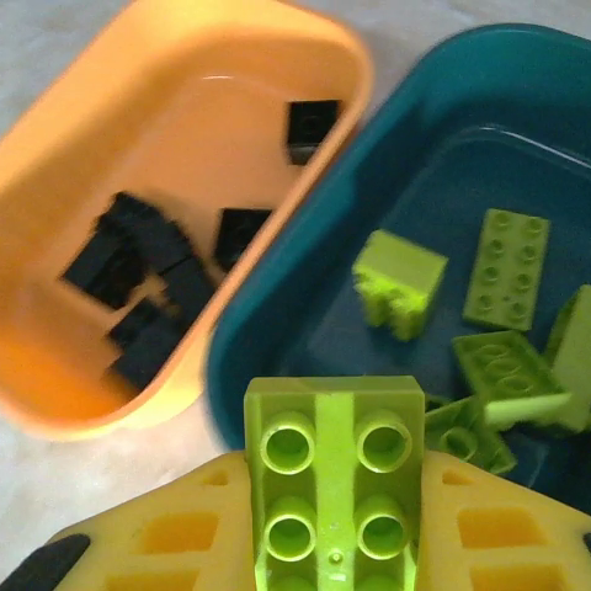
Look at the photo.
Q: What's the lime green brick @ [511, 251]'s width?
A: 3.2 centimetres
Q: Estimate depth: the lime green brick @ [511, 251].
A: 24.9 centimetres
